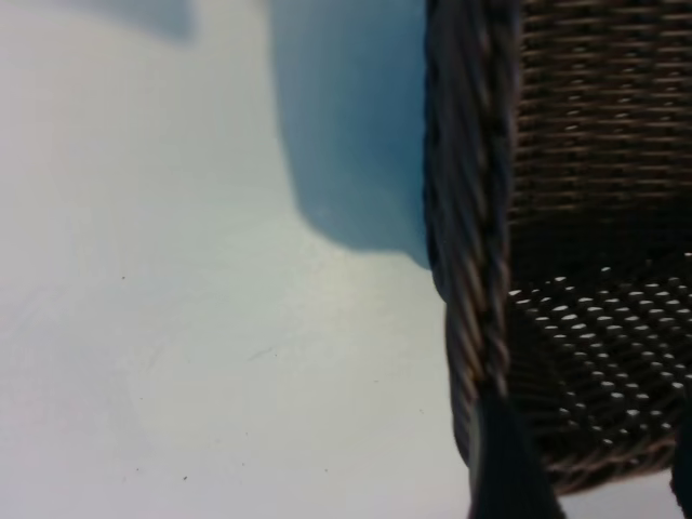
Question: Let me know the depth of the spot at column 70, row 422. Use mm. A rough figure will do.
Answer: 202 millimetres

Question: I want to know how far the spot at column 653, row 114 is from the camera. Use mm. A rough figure will do.
Answer: 196 millimetres

Question: please estimate depth for the spot at column 74, row 351
Use mm. A rough figure will do.
Answer: 190 millimetres

